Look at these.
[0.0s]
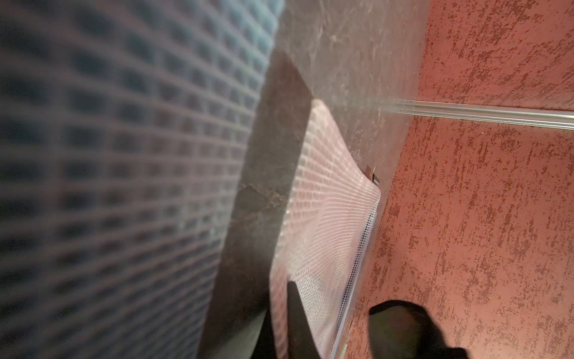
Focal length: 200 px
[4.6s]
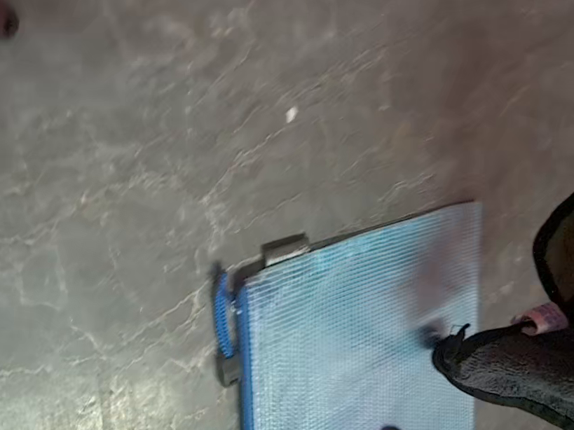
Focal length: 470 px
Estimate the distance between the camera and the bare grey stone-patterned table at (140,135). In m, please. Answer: Approx. 0.199 meters
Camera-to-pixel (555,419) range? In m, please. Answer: Approx. 0.312 meters
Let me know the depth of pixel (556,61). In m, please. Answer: Approx. 0.473 meters
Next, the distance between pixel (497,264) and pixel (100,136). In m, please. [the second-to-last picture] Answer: Approx. 0.840 meters
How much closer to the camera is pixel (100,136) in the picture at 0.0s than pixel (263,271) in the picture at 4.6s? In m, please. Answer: 0.227 meters
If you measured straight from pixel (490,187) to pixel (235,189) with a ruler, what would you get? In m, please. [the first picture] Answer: Approx. 0.807 meters
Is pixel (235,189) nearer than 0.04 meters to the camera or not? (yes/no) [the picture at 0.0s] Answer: No
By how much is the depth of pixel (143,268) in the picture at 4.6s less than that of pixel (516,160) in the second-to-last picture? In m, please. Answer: 0.355 meters
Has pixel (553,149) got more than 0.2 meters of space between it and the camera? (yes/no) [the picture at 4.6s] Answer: Yes
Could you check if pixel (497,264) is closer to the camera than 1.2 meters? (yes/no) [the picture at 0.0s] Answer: Yes
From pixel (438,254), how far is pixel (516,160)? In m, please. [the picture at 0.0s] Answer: Approx. 0.326 meters
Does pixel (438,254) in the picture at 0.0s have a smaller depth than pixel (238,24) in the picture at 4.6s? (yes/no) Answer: No
